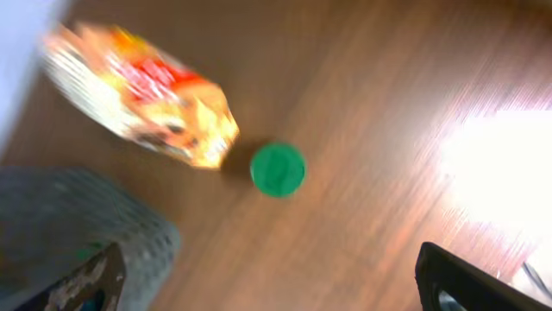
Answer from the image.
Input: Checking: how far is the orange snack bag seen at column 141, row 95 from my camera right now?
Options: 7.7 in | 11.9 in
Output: 11.9 in
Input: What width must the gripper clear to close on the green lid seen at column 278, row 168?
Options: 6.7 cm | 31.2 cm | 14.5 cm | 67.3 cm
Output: 6.7 cm
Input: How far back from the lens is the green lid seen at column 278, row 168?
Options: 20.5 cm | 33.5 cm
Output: 33.5 cm
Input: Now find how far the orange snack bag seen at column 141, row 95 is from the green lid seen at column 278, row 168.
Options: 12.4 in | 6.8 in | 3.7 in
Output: 6.8 in
